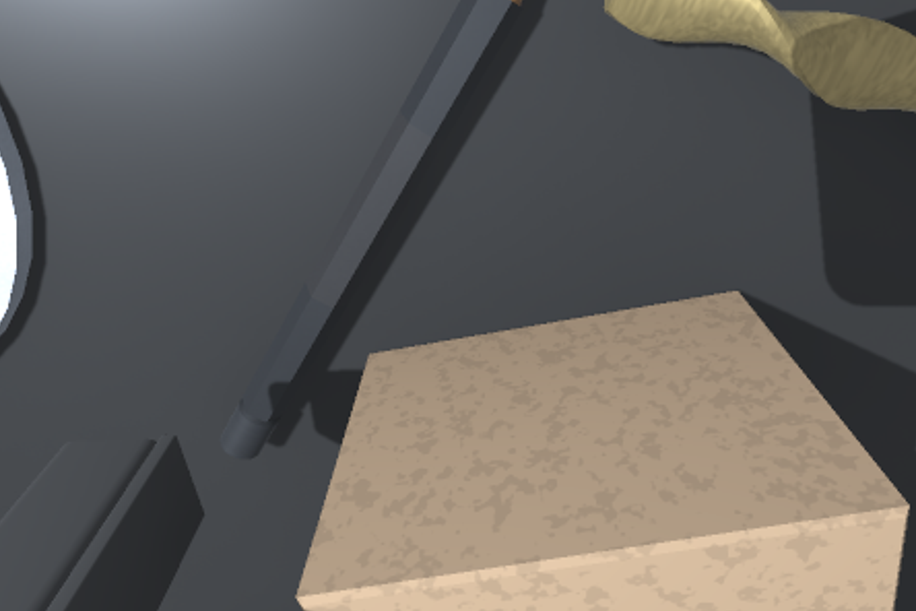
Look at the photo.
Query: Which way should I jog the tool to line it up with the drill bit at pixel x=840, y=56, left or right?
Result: I'd say right.
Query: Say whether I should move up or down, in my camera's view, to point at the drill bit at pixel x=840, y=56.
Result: Shift up, then it points at the drill bit at pixel x=840, y=56.
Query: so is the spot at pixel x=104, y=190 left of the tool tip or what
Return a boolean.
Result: True
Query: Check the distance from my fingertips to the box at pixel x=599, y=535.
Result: It measures 0.016 m.
